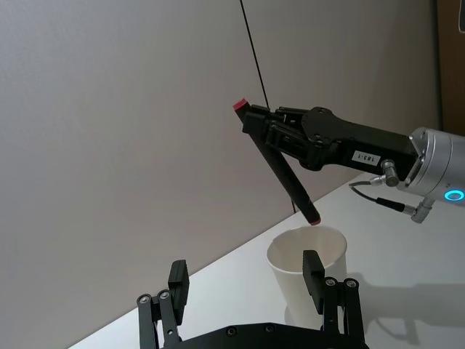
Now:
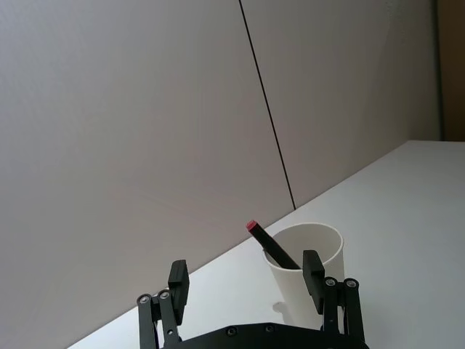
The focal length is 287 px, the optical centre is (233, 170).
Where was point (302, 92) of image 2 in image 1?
[303, 96]
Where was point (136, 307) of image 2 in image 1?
[135, 308]
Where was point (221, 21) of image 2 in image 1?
[224, 24]
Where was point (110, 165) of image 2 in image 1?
[112, 165]
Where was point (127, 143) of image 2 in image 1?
[129, 144]
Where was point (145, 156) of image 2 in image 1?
[147, 157]
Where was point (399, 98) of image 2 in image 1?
[399, 103]
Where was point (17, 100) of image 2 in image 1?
[21, 99]
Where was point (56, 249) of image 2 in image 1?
[56, 249]
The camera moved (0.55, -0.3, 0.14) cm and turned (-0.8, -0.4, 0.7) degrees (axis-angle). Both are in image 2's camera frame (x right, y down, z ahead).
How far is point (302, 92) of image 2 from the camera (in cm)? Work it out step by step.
Same point in image 1: (303, 96)
Lens distortion: small
Without the rotation = (303, 96) rotated by (0.8, 0.4, -0.7) degrees = (304, 91)
Shift in x = 304 - 302 = 2 px, too small to triangulate
Estimated depth: about 59.5 cm
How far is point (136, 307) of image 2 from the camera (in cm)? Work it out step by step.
Same point in image 1: (135, 308)
Lens distortion: small
Without the rotation = (135, 308) rotated by (0.8, 0.4, -0.7) degrees = (140, 304)
Shift in x = 140 - 136 = 4 px, too small to triangulate
Estimated depth: about 47.1 cm
